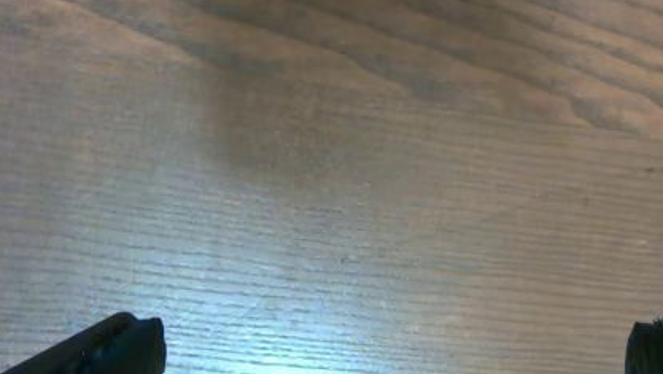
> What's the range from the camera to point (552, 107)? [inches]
About 9.1 in.
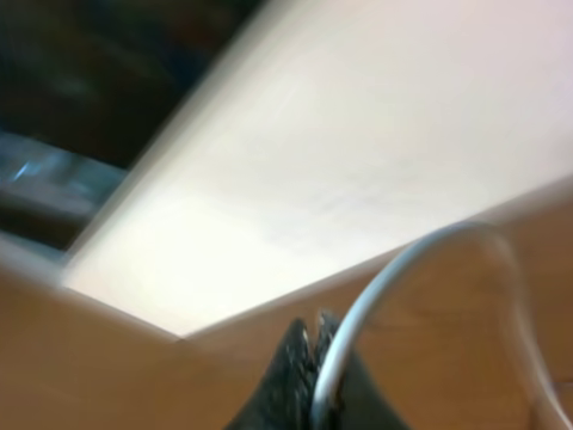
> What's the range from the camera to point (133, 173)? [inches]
About 24.5 in.
